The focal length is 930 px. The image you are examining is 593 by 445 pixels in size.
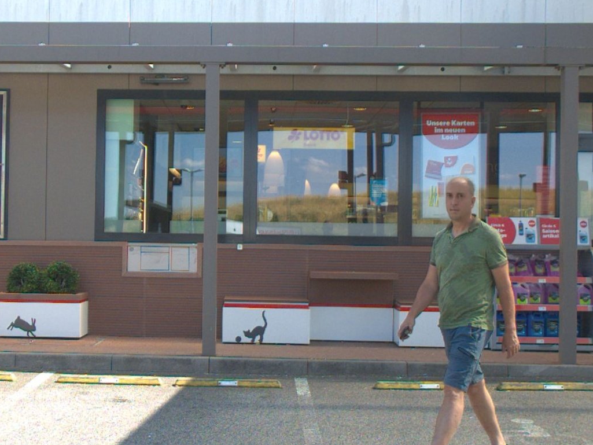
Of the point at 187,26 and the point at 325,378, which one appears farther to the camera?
the point at 187,26

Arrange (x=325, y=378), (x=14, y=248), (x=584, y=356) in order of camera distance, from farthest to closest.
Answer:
(x=14, y=248), (x=584, y=356), (x=325, y=378)

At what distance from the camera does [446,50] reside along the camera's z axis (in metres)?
11.4

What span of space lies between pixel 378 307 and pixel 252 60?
3307 millimetres

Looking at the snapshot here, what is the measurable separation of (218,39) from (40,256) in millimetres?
3317

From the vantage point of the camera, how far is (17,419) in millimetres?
7017

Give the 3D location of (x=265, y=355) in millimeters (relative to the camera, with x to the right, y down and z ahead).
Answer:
(-323, 1321, 9791)

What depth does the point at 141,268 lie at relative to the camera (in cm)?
1116

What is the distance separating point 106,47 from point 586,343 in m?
6.49

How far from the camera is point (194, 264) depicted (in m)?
11.2

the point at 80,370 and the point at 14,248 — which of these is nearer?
the point at 80,370

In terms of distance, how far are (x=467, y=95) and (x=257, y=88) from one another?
2507mm

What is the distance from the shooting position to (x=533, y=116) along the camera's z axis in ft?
47.9

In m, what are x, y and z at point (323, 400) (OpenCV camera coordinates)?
(0.23, 1.47, 8.16)

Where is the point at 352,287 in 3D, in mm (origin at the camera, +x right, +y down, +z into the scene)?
(652, 735, 11241)

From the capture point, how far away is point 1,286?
11066 mm

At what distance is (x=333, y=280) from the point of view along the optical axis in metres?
11.2

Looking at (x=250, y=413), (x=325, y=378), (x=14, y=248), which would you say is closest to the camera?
(x=250, y=413)

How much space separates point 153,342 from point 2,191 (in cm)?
262

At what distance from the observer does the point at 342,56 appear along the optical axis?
9.75 meters

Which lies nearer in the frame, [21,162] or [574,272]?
[574,272]

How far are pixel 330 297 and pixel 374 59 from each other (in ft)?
9.39

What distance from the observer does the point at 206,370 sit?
9.37 meters
